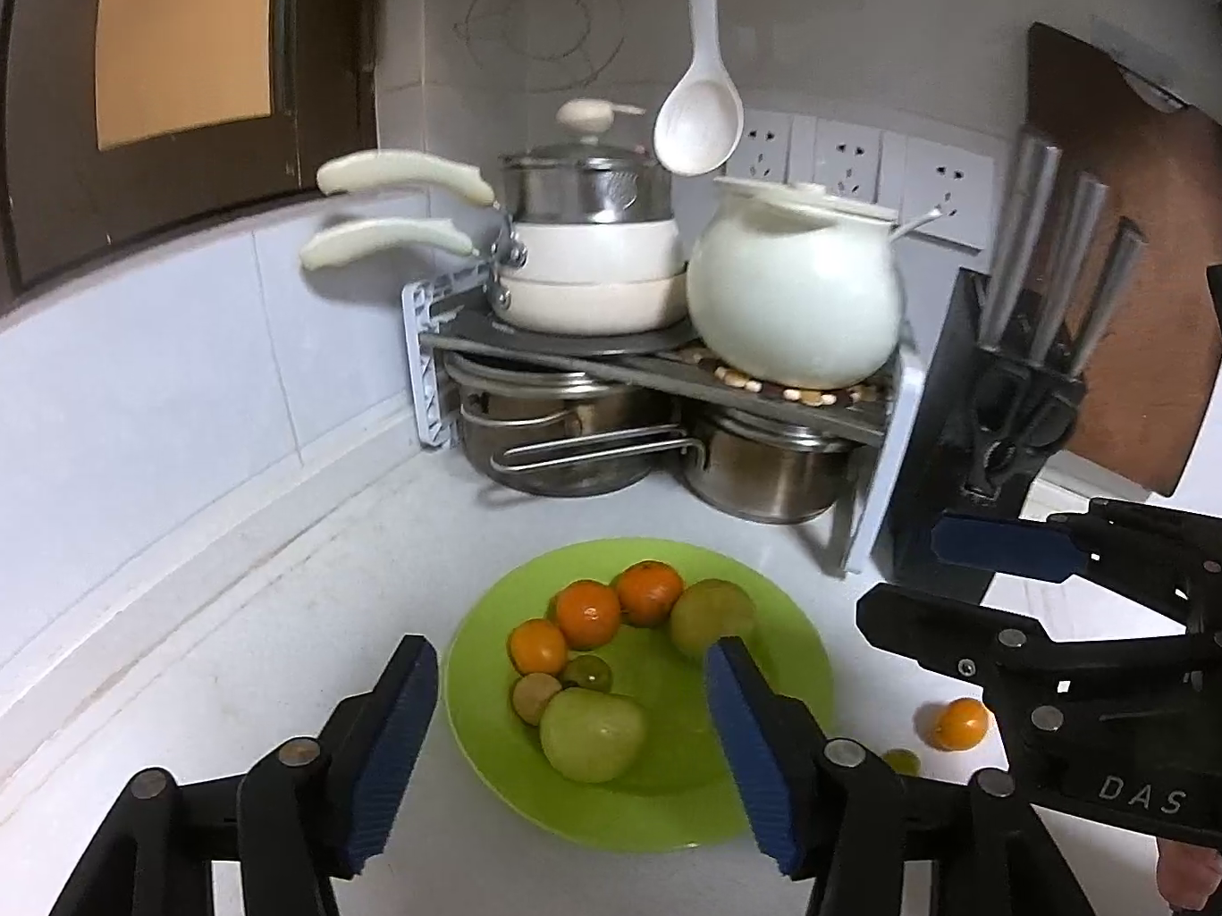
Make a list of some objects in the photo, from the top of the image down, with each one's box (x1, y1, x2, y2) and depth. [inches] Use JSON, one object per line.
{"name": "stainless steel pot", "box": [502, 141, 673, 225], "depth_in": 14.0}
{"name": "white ceramic pot", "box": [687, 179, 905, 389], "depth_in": 11.3}
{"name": "white ceramic pot", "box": [502, 220, 686, 285], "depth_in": 14.6}
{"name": "white ceramic pot", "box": [488, 273, 687, 337], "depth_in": 15.1}
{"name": "stainless steel pot", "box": [444, 352, 683, 497], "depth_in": 16.3}
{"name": "stainless steel pot", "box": [683, 405, 855, 524], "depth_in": 16.1}
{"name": "green plate", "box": [443, 538, 831, 852], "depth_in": 9.6}
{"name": "brown round fruit", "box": [613, 560, 685, 627], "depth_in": 12.8}
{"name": "brown round fruit", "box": [553, 580, 621, 650], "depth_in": 12.2}
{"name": "brown round fruit", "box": [508, 618, 568, 677], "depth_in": 11.7}
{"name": "brown round fruit", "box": [511, 674, 564, 727], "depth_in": 10.8}
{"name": "brown round fruit", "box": [932, 698, 990, 752], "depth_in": 9.4}

